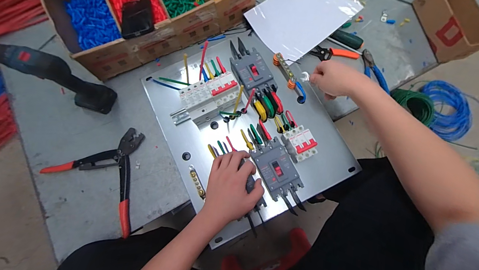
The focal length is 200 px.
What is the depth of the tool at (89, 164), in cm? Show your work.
Edges: (41, 169), (128, 236)
Physical size across the view ≈ 27.8 cm
Size in pixels = √((128 − 41)² + (236 − 169)²) = 110 px
Depth = focal length × physical size ÷ size in pixels = 200 × 27.8 ÷ 110 = 50.5 cm
